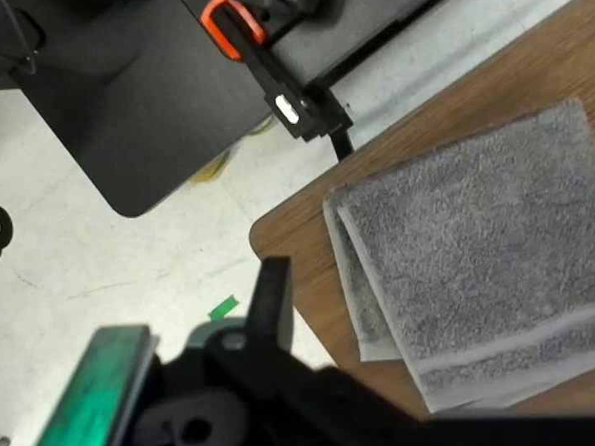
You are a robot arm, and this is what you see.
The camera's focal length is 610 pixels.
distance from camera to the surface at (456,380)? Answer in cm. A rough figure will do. 41 cm
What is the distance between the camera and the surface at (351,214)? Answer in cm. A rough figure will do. 41 cm
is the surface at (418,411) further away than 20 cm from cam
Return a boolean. true
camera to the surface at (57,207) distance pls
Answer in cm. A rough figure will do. 133 cm
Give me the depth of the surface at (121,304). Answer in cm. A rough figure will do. 135 cm
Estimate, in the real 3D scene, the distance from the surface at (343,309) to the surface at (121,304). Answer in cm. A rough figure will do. 99 cm
